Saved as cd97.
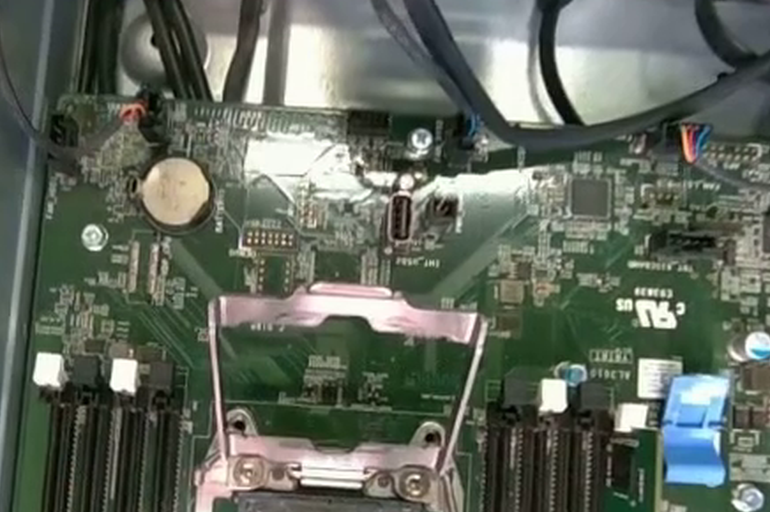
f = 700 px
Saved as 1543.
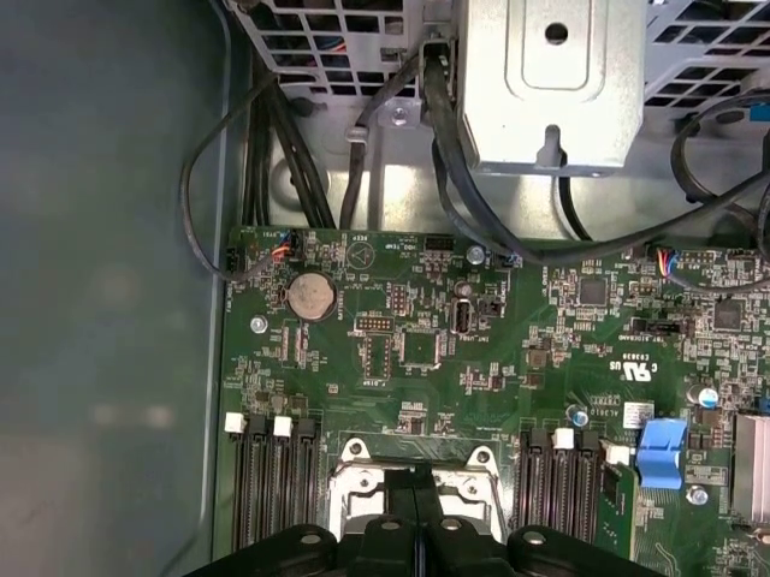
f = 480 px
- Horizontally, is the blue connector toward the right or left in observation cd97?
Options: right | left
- right
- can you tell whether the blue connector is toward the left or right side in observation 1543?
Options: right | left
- right
